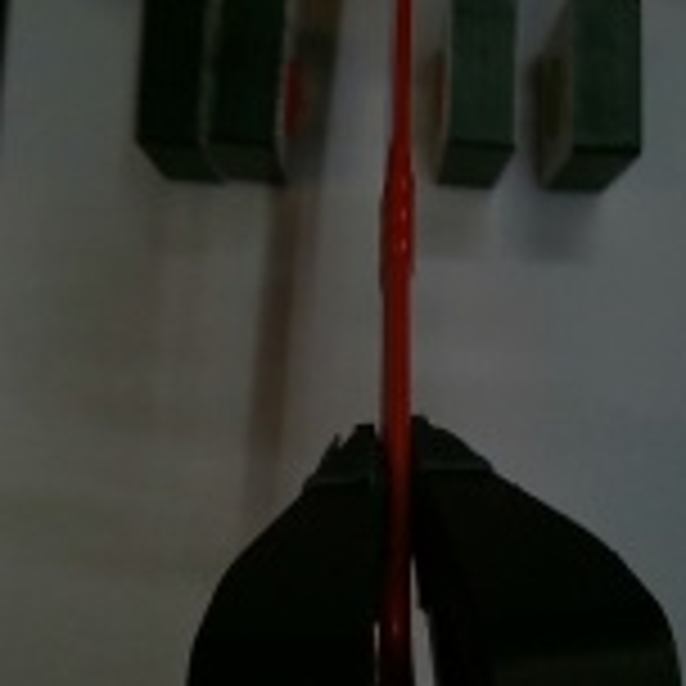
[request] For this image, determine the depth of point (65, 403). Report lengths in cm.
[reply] Roughly 24.1 cm.
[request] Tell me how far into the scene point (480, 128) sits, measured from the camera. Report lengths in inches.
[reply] That's 8.1 in.
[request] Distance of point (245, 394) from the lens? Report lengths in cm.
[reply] Maybe 23.8 cm.
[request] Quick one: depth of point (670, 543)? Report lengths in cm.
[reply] Depth: 22.9 cm.
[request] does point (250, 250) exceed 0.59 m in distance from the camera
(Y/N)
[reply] N
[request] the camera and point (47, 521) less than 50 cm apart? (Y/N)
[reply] Y
